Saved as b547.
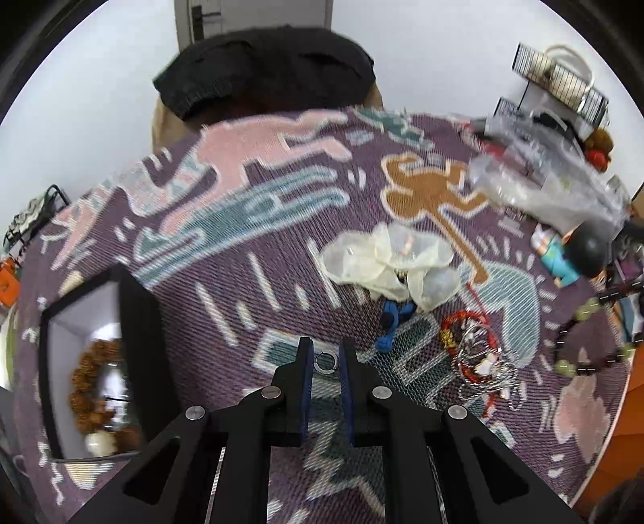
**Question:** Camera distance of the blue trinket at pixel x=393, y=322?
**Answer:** ~16.1 centimeters

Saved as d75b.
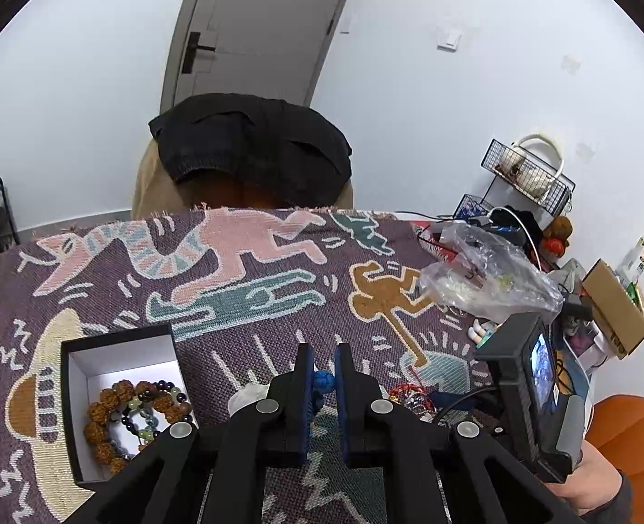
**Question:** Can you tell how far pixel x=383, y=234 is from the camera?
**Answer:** ~53.2 centimeters

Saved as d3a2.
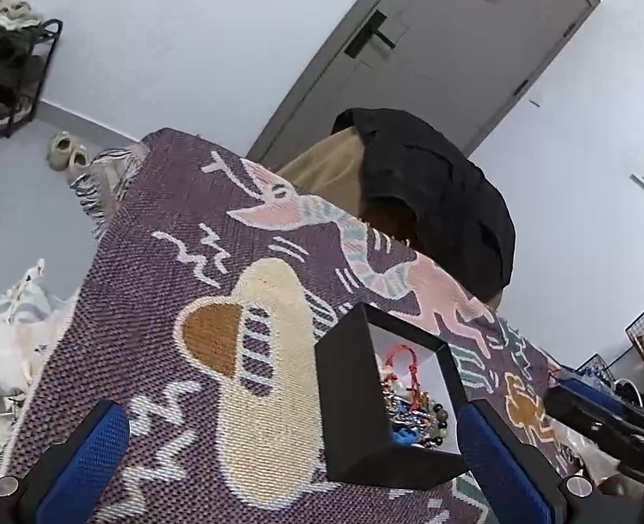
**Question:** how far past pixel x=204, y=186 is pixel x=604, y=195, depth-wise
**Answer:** ~73.0 centimeters

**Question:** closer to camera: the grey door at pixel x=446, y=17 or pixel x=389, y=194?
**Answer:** pixel x=389, y=194

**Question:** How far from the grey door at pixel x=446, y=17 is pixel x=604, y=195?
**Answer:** ~95.4 centimeters

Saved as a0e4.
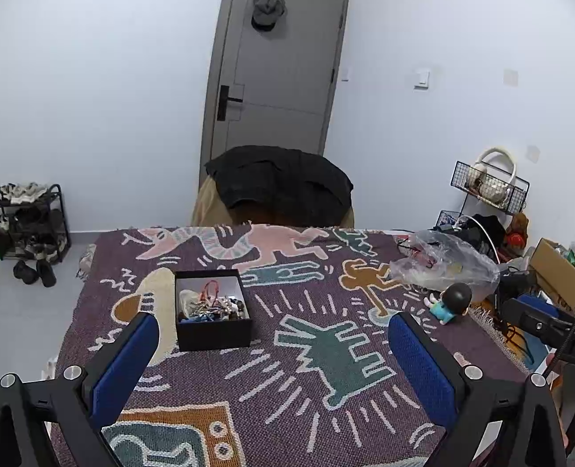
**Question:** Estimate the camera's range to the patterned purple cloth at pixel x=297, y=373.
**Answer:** ~34.2 centimeters

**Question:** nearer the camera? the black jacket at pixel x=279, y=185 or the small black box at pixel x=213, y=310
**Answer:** the small black box

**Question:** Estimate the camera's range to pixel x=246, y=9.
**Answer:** ~128.5 centimeters

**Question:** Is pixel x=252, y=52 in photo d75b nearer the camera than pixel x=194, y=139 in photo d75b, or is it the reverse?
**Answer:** pixel x=194, y=139 in photo d75b

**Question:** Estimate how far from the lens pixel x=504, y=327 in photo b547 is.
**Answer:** ~17.1 centimeters

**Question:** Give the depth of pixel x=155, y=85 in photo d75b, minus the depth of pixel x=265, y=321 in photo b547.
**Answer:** 87.0 centimeters

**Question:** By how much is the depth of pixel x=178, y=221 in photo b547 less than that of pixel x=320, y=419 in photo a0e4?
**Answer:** 6.9 centimeters

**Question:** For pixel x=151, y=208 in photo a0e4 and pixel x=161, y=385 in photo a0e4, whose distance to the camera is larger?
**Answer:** pixel x=151, y=208 in photo a0e4

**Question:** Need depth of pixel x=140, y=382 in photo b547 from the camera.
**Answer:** ~9.5 centimeters

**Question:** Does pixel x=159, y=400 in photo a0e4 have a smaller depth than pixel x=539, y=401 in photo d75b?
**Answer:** no

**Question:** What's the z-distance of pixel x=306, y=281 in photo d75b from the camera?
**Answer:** ~37.6 centimeters

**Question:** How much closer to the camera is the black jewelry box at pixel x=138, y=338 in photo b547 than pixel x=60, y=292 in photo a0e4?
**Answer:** 106.5 centimeters

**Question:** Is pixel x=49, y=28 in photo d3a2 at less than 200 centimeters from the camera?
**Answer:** yes

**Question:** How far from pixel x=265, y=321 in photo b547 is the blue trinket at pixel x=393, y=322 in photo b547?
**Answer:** ~8.7 centimeters

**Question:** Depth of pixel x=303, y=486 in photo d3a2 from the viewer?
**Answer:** ~20.7 centimeters

